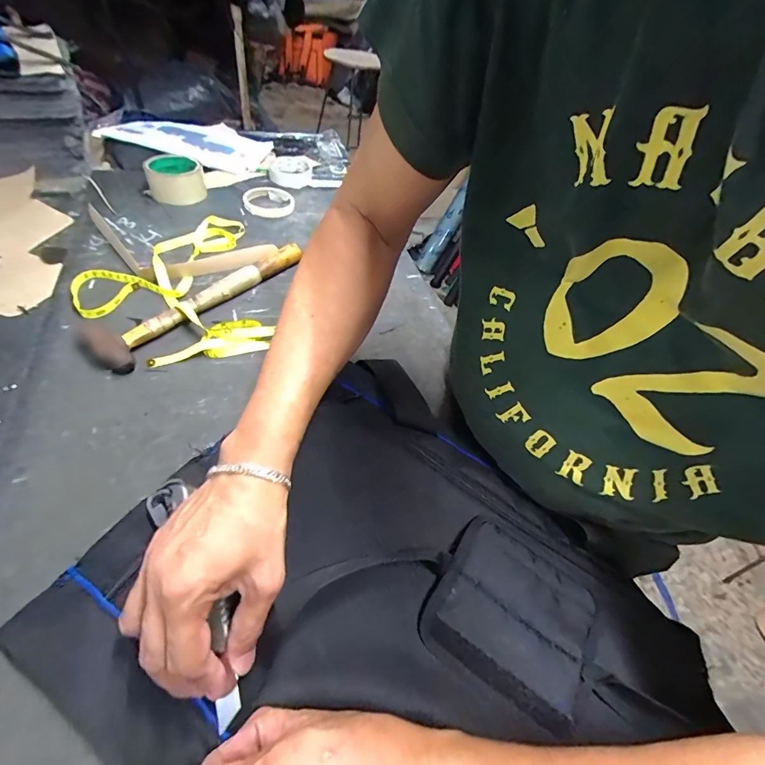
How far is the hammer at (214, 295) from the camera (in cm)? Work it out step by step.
Opposite edges: (81, 347), (300, 261)
True size across the view ≈ 31.3 cm
Apparent size = √((300 - 81)² + (347 - 261)²) = 235 px
Focal length ≈ 380 px
Distance = focal length · true size / apparent size = 380 · 31.3 / 235 = 50.6 cm
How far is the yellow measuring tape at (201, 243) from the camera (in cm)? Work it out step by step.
Opposite edges: (218, 216), (96, 361)
True size across the view ≈ 25.5 cm
Apparent size = √((218 - 96)² + (361 - 216)²) = 189 px
Distance = focal length · true size / apparent size = 380 · 25.5 / 189 = 51.3 cm
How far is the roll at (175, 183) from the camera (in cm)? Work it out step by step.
Opposite edges: (145, 176), (204, 177)
True size across the view ≈ 10.0 cm
Apparent size = √((204 - 145)² + (177 - 176)²) = 59 px
Distance = focal length · true size / apparent size = 380 · 10.0 / 59 = 64.4 cm
